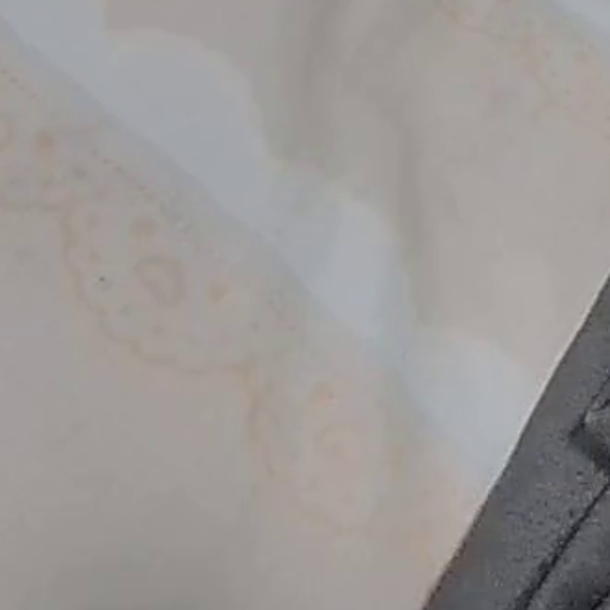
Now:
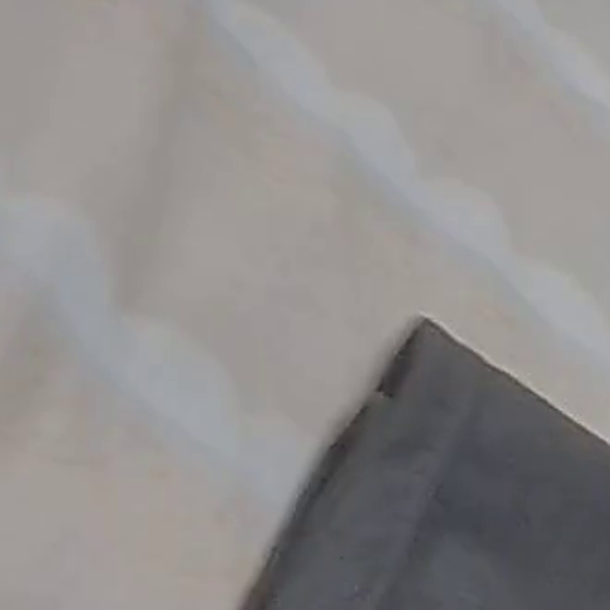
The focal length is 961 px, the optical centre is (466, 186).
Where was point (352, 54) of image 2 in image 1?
out of view
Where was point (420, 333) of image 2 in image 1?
out of view
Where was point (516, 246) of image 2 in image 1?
out of view
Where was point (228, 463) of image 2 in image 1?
out of view
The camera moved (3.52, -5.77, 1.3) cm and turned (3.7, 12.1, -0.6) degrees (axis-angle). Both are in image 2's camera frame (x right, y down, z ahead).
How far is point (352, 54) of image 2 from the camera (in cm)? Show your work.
In image 1: out of view, so can't triangulate
Depth by eye ≈ 22.9 cm
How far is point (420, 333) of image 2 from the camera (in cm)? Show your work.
In image 1: out of view, so can't triangulate
Depth by eye ≈ 18.3 cm
